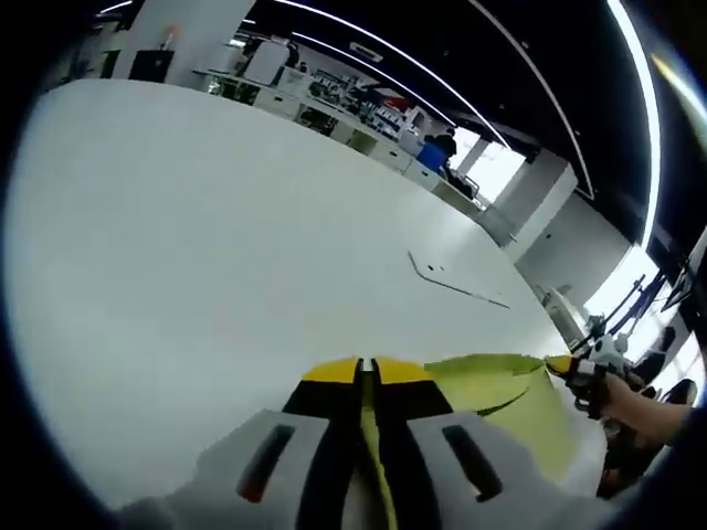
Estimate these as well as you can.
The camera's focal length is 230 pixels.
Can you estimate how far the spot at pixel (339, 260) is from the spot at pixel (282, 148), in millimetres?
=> 315
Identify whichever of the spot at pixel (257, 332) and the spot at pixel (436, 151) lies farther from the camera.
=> spot at pixel (436, 151)
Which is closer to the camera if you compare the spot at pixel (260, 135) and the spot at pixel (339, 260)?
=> spot at pixel (339, 260)
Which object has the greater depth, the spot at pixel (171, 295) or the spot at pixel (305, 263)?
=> spot at pixel (305, 263)
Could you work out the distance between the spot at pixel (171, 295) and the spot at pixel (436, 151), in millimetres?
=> 2615
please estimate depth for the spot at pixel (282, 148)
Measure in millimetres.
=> 411
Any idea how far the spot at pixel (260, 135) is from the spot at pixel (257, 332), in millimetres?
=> 450
